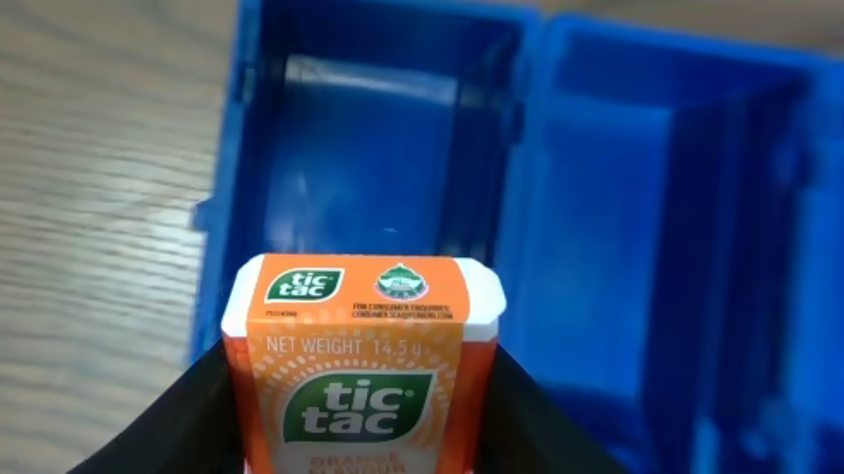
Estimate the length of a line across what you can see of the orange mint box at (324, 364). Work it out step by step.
Real size ≈ 3.6 cm
Endpoints: (229, 364), (489, 364)
Size in pixels = 489 - 229 = 260 px
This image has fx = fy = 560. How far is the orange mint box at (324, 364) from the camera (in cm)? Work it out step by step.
Depth = focal length × real size / size in pixels = 560 × 3.6 / 260 = 7.8 cm
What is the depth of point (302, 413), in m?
0.080
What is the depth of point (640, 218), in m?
0.259
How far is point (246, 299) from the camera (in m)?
0.077
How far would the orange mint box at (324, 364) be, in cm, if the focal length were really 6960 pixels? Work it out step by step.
Depth = focal length × real size / size in pixels = 6960 × 3.6 / 260 = 96.4 cm
